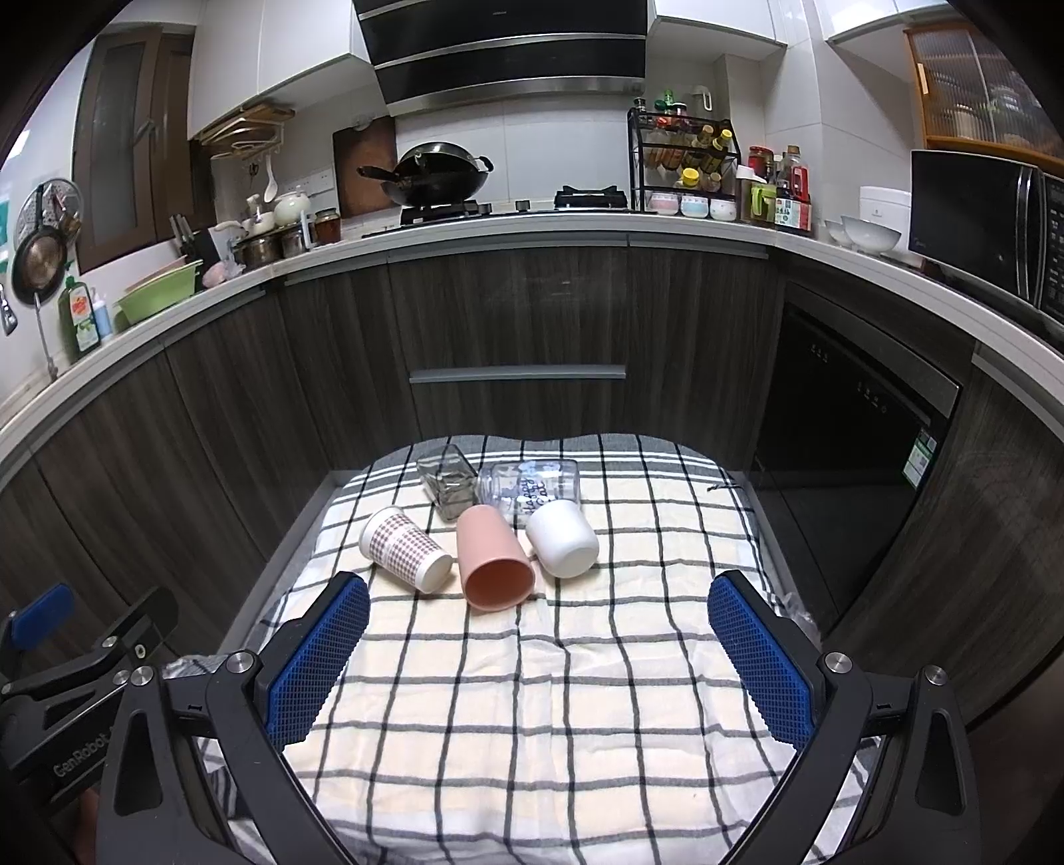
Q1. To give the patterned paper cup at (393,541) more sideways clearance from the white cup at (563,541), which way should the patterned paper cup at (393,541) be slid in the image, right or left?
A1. left

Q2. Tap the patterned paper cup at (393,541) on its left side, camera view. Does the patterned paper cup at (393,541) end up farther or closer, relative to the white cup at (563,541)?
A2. closer

